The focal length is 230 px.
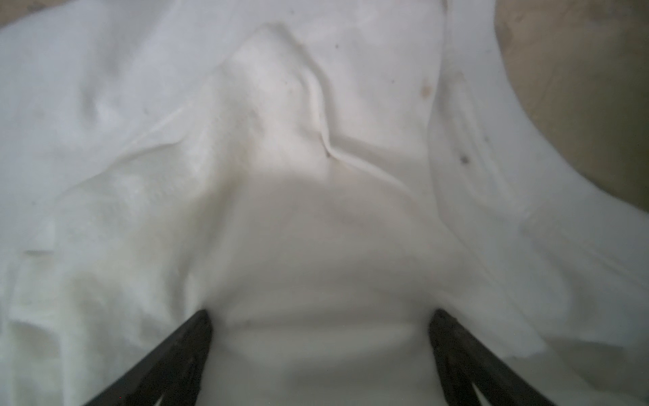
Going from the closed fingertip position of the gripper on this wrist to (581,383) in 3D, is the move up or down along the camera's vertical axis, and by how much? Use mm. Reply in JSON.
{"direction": "down", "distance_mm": 23}

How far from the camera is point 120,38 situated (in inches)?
4.31

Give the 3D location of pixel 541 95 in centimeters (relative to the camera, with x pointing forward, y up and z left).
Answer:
(11.2, 4.9, -10.9)

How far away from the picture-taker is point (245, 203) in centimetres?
10.2

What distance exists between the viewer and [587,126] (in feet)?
0.362

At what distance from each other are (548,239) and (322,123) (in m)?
0.115

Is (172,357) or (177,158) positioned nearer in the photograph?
(172,357)

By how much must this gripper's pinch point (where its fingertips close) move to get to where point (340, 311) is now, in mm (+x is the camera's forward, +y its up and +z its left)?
(5, 5, -9)

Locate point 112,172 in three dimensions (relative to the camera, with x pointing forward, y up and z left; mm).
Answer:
(99, 12, 91)

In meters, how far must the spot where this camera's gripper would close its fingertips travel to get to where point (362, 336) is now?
0.020

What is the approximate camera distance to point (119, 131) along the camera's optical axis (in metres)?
0.103

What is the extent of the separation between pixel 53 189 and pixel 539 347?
221mm

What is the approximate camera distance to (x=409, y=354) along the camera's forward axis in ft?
0.321

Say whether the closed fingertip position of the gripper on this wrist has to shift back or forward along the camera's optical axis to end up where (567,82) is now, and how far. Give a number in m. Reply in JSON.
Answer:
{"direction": "forward", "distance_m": 0.019}

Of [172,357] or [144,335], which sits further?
[144,335]

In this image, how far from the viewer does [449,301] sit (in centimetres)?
10.1

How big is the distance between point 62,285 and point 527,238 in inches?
8.01

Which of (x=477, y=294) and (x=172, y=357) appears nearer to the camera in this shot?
(x=172, y=357)

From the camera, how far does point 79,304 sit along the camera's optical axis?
9.5 cm

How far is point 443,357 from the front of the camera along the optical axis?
0.286ft

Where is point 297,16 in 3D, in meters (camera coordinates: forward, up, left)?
(0.109, 0.083, 0.011)

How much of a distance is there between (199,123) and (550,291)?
0.172 meters

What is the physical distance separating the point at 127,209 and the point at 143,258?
0.021 m

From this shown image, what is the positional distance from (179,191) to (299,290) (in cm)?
6.5

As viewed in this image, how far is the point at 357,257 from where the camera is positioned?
4.04 inches
